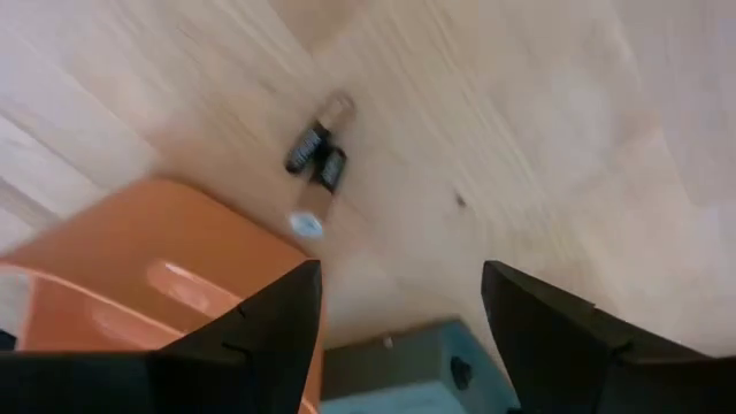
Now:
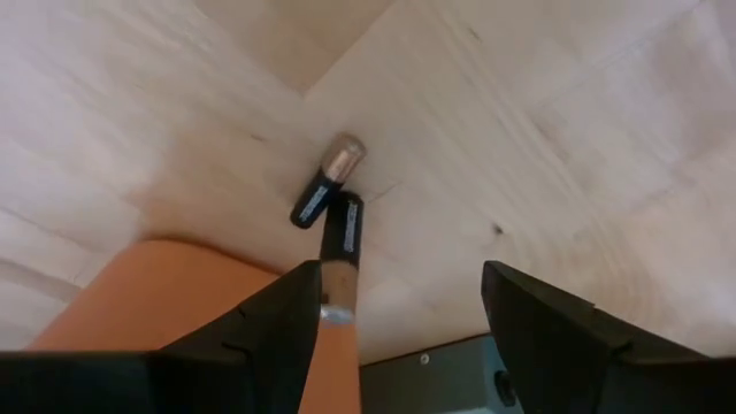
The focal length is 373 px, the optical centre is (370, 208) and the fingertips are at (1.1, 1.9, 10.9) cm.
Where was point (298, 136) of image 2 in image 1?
[302, 89]
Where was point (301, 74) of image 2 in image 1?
[313, 33]
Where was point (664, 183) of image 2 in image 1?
[596, 167]
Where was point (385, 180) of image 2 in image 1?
[368, 138]
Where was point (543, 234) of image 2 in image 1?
[500, 210]
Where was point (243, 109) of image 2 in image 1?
[263, 60]
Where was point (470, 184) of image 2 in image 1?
[439, 151]
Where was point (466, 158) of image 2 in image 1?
[437, 124]
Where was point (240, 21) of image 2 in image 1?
out of view
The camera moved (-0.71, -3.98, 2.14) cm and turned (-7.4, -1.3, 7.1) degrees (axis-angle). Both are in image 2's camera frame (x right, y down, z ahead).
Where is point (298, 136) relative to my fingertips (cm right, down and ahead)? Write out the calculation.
Match in image 1: (302, 89)
Lens distortion: small
Corrected for the turn = (302, 89) rotated by (7.4, 1.3, -7.1) degrees = (290, 44)
Parallax in y = 44 - 136 = -92 px
Pixels from centre = 44 - 208 = -164 px
Depth = (focal length * move down - pixels from centre * move ahead) / parallax = (373 * (-3.98) - (-164) * 2.14) / (-92) = (-1484.54 - (-350.96)) / (-92) = -1133.58 / (-92) = 12.3 cm
Right of the camera = (x - centre x) * depth / focal length = (298 - 370) * 12.3 / 373 = -2.4 cm
Down from the camera = (y - centre y) * depth / focal length = (136 - 208) * 12.3 / 373 = -2.4 cm
Offset = (right, down, depth) - fingertips = (-2.4, -2.4, 12.3) - (1.1, 1.9, 10.9) = (-3.5, -4.3, 1.4) cm
Is that point where the fingertips would close? no
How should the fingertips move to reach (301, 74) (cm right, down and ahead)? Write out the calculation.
Match in image 1: (313, 33)
Lens distortion: small
Corrected for the turn = (313, 33) rotated by (7.4, 1.3, -7.1) degrees = (292, -20)
Parallax in y = -20 - 74 = -94 px
Pixels from centre = -20 - 208 = -228 px
Depth = (focal length * move down - pixels from centre * move ahead) / parallax = (373 * (-3.98) - (-228) * 2.14) / (-94) = (-1484.54 - (-487.92)) / (-94) = -996.62 / (-94) = 10.6 cm
Right of the camera = (x - centre x) * depth / focal length = (301 - 370) * 10.6 / 373 = -2.0 cm
Down from the camera = (y - centre y) * depth / focal length = (74 - 208) * 10.6 / 373 = -3.8 cm
Offset = (right, down, depth) - fingertips = (-2.0, -3.8, 10.6) - (1.1, 1.9, 10.9) = (-3.1, -5.7, -0.3) cm
Is that point where the fingertips would close? no
